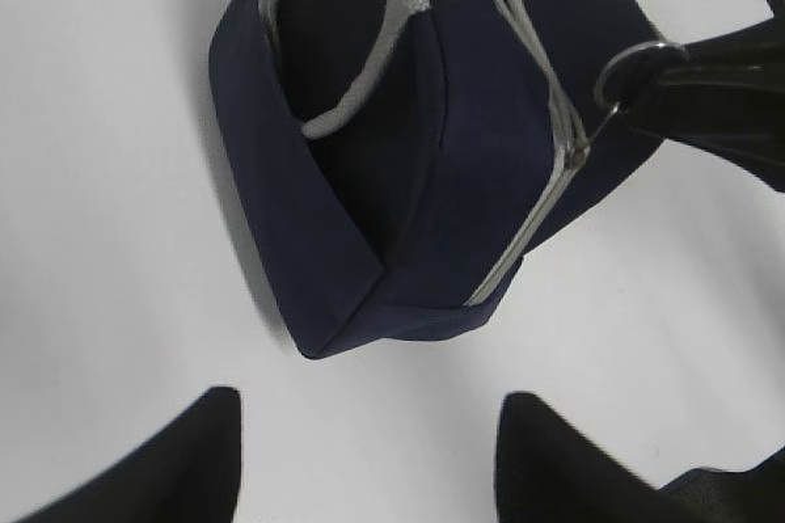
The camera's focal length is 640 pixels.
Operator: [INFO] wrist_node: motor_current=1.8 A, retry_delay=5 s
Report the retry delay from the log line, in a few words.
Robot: 5 s
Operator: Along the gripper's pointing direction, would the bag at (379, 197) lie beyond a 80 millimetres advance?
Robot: Yes
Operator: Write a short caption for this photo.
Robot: Navy fabric item on a white surface
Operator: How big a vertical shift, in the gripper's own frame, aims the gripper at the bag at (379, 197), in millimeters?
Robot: up 10
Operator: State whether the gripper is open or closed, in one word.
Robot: Open
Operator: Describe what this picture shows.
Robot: A navy blue fabric item with grey trim and cord lies on a white surface, with dark gripper fingers at the bottom edge and another dark object with a metal ring at the right.
